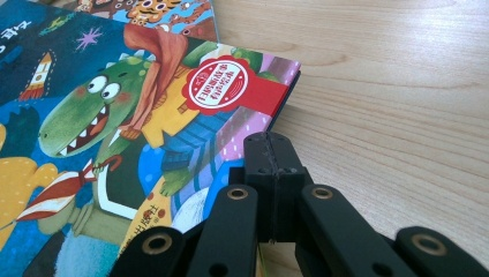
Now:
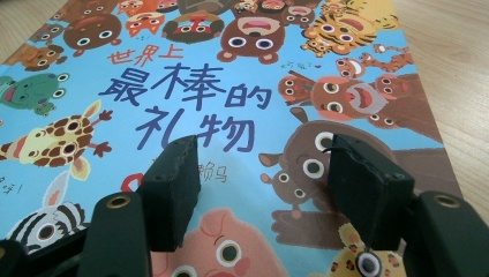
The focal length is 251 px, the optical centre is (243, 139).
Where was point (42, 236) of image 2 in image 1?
out of view
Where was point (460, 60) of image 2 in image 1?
out of view
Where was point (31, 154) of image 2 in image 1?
out of view
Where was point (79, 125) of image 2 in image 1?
out of view
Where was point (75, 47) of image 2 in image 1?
out of view
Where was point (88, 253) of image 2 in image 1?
on the gripper
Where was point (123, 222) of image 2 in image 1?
on the gripper
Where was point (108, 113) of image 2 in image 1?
out of view
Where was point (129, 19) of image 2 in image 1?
out of view
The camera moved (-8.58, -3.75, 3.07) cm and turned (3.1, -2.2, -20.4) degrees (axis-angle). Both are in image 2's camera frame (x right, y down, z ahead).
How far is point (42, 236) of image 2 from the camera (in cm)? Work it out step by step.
In image 1: out of view, so can't triangulate
Depth by eye ≈ 10.2 cm
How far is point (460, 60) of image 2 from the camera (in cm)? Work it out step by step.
In image 1: out of view, so can't triangulate
Depth by eye ≈ 17.6 cm
